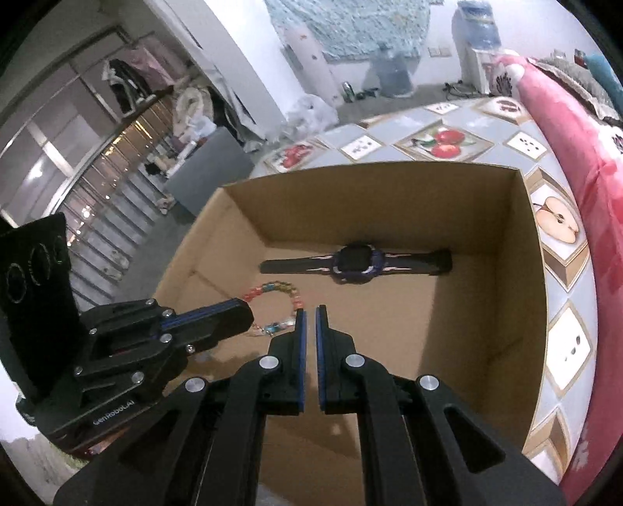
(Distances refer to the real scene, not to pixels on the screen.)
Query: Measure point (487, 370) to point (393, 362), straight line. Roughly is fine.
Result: 9 cm
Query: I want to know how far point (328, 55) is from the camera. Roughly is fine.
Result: 142 cm
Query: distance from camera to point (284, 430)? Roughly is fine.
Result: 19 cm
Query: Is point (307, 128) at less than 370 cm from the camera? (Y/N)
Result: Y
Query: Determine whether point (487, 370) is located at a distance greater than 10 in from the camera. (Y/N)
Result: N
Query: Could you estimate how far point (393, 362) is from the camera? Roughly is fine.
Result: 19 cm
